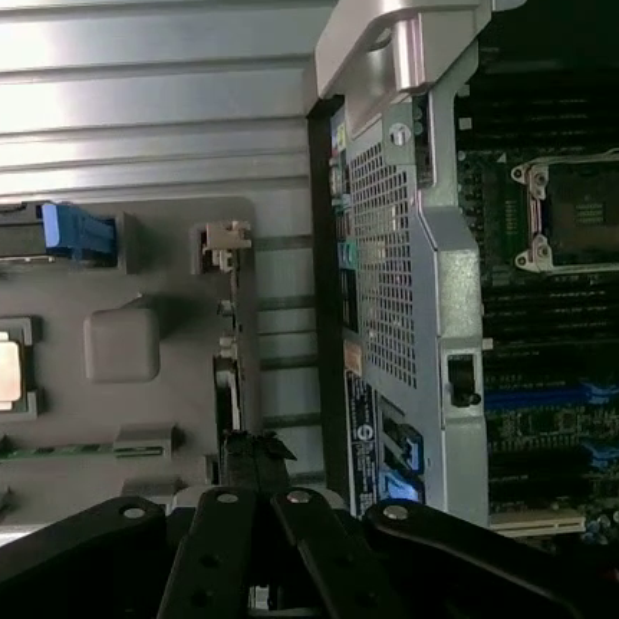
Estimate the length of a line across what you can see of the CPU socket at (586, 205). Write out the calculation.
Actual size ~ 7.4 cm
Edges: (584, 157), (589, 272)
Size in the image = sqrt((589 - 584)**2 + (272 - 157)**2) = 115 px
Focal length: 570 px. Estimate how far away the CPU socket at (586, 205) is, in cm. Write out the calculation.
Depth = focal length * actual size / size in the image = 570 * 7.4 / 115 = 36.7 cm
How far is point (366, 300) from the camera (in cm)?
30.6
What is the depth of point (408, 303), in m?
0.24
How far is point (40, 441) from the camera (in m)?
0.37
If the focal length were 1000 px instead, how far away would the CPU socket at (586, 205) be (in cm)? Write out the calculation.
Depth = focal length * actual size / size in the image = 1000 * 7.4 / 115 = 64.3 cm
